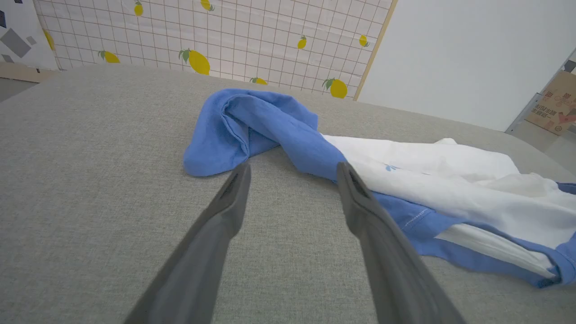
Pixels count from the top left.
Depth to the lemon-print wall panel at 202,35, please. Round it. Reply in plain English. Seen from the camera, the lemon-print wall panel at 202,35 lies at a depth of 32 inches.
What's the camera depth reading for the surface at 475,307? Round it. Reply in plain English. The camera sees the surface at 475,307 at a depth of 7 inches.
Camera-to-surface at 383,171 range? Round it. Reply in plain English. The z-distance from the camera to the surface at 383,171 is 9 inches.
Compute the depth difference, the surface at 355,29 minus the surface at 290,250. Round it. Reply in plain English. The surface at 355,29 sits deeper in the scene than the surface at 290,250, by 26 inches.
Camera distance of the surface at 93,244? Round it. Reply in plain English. Measured from the camera, the surface at 93,244 is 6 inches away.
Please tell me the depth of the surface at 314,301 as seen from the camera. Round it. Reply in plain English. The surface at 314,301 has a depth from the camera of 6 inches.
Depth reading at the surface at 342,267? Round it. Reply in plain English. The camera is separated from the surface at 342,267 by 7 inches.
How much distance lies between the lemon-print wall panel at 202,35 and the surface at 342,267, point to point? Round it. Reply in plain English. Measured point to point, the lemon-print wall panel at 202,35 and the surface at 342,267 are 36 inches apart.
